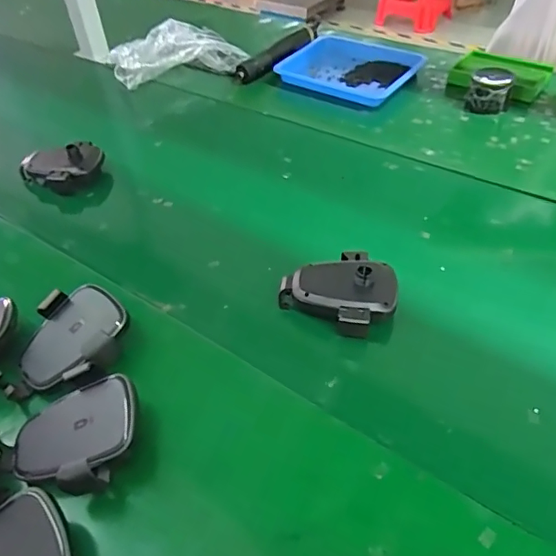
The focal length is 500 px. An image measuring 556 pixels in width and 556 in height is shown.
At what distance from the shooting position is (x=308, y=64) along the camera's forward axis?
898mm

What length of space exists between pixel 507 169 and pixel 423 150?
0.11 meters

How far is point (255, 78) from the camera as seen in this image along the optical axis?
88.2cm

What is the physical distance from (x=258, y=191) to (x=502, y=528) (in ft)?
1.51

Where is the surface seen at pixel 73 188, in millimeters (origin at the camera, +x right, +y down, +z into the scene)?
(-283, -124, 689)

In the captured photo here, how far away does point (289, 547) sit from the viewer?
13.50 inches

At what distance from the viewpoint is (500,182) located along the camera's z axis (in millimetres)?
637

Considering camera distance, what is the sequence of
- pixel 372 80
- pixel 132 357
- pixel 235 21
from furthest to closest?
1. pixel 235 21
2. pixel 372 80
3. pixel 132 357

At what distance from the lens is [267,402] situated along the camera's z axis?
1.346ft

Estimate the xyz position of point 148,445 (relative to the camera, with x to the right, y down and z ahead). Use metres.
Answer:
(-0.104, 0.135, 0.401)

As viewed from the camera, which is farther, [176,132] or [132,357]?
[176,132]

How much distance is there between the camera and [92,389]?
1.325 ft

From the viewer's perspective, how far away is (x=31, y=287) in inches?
21.51

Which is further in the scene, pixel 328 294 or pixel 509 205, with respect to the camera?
pixel 509 205

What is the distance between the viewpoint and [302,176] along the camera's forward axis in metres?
0.67

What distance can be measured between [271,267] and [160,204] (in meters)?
0.20

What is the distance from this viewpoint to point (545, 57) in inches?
36.76

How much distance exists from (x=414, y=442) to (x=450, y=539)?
90 mm

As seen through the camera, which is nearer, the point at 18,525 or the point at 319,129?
the point at 18,525

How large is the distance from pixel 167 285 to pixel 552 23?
0.85 m

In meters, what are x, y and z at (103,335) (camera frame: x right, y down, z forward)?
(-0.153, 0.050, 0.436)

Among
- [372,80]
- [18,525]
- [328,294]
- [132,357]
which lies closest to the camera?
[18,525]

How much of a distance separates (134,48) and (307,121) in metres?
0.37
